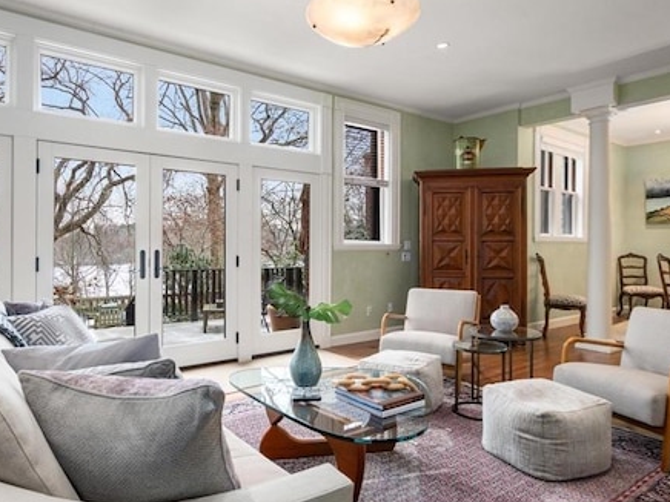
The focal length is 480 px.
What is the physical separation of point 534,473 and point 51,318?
2572 millimetres

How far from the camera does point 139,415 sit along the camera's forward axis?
100cm

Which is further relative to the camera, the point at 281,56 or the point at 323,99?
the point at 323,99

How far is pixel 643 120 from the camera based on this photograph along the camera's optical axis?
6.83 meters

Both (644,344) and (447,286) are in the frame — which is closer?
(644,344)

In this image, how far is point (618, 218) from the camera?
8.34 m

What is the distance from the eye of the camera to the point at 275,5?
351 centimetres

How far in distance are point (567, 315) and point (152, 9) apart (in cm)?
670

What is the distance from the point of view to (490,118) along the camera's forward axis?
6455 millimetres

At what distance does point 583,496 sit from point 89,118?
13.8 feet

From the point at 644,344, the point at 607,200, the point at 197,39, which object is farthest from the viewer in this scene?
the point at 607,200

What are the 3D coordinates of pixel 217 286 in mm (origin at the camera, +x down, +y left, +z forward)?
(350, 1167, 4663)

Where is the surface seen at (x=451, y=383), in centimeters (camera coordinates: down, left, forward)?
(111, -97, 408)

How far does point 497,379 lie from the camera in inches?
162

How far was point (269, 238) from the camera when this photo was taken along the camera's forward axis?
5.06 m

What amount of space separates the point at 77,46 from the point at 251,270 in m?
2.47

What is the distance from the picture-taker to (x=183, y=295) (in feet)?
14.6

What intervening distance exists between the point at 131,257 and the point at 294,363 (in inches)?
93.4

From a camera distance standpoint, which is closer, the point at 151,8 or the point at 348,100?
the point at 151,8

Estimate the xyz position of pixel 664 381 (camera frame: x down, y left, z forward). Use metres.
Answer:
(0.72, -1.82, 2.75)

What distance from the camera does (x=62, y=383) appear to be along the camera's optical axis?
42.0 inches

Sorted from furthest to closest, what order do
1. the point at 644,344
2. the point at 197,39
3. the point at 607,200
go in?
the point at 607,200 > the point at 197,39 > the point at 644,344

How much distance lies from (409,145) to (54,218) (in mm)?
4267
